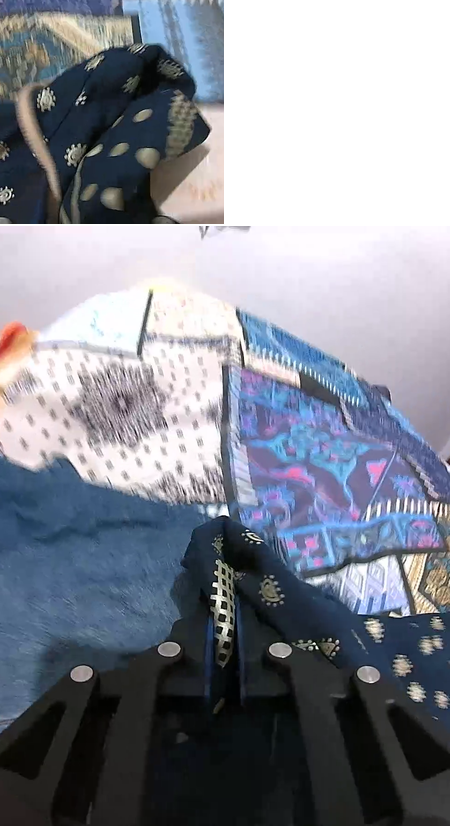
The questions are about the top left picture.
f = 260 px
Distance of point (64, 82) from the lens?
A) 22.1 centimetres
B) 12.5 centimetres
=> B
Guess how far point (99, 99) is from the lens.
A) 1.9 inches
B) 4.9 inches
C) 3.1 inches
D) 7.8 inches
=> B
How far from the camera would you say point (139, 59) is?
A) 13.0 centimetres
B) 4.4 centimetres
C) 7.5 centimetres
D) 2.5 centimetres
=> A
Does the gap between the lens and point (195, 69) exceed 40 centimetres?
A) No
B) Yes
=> A
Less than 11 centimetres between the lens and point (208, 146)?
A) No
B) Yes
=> A
